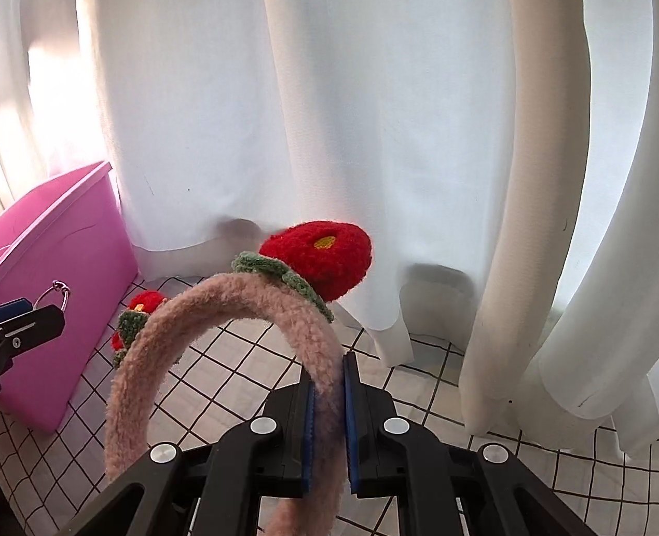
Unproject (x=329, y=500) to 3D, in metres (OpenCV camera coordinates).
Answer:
(0.000, 0.072, 0.081)

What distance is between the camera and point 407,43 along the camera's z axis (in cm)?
17.0

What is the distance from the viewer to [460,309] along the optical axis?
28.1cm

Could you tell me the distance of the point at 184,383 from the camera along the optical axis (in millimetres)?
291

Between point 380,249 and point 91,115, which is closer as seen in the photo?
point 380,249

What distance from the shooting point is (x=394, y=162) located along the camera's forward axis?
22.4cm

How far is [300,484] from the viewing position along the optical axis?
0.059m

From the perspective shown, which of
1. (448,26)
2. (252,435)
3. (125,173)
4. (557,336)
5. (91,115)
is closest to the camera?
(252,435)

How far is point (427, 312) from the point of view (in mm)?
300

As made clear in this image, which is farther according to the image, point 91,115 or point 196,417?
point 91,115

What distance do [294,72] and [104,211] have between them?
0.324 m

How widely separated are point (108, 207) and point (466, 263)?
0.420 meters

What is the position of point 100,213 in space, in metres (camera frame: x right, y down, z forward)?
(-0.288, -0.074, 0.324)

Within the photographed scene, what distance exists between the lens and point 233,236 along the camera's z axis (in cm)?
37.3

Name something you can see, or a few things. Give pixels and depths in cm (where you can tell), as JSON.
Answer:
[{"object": "headband", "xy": [162, 339], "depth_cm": 12.2}, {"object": "curtain", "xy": [378, 118]}]

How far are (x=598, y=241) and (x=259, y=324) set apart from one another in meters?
0.344

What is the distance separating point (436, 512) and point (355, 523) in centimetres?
19.9

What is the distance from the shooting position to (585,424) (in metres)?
0.156
